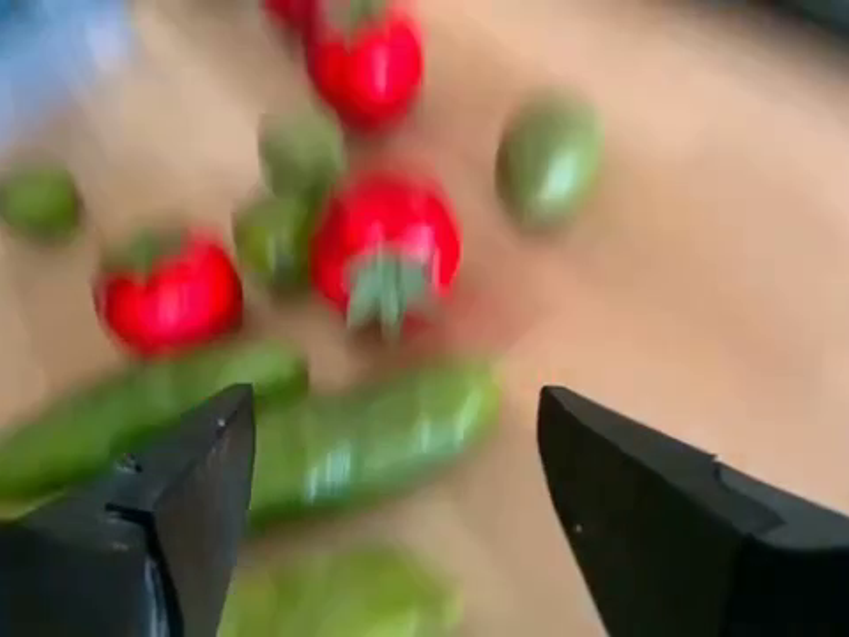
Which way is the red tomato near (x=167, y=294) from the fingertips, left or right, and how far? Left by 9.2cm.
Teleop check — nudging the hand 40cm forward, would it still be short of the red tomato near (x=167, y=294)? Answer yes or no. No.
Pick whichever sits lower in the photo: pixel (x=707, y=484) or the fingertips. Pixel (x=707, y=484).
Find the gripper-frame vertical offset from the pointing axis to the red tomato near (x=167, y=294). Down by 2.4cm.
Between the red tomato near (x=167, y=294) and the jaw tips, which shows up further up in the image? The red tomato near (x=167, y=294).
